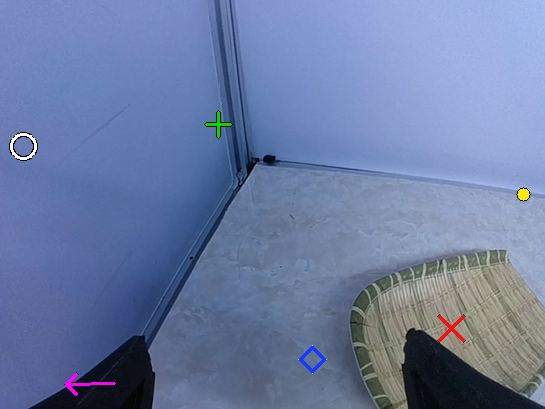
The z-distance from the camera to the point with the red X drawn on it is 8.9 inches.
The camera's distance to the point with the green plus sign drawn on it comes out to 17.3 inches.
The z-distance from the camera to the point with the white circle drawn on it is 6.0 inches.
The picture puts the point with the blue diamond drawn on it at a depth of 9.2 inches.
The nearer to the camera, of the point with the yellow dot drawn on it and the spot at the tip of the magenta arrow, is the spot at the tip of the magenta arrow.
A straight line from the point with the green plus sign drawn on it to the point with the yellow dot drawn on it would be 21.1 inches long.
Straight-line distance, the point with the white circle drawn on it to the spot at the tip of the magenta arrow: 7.8 inches.
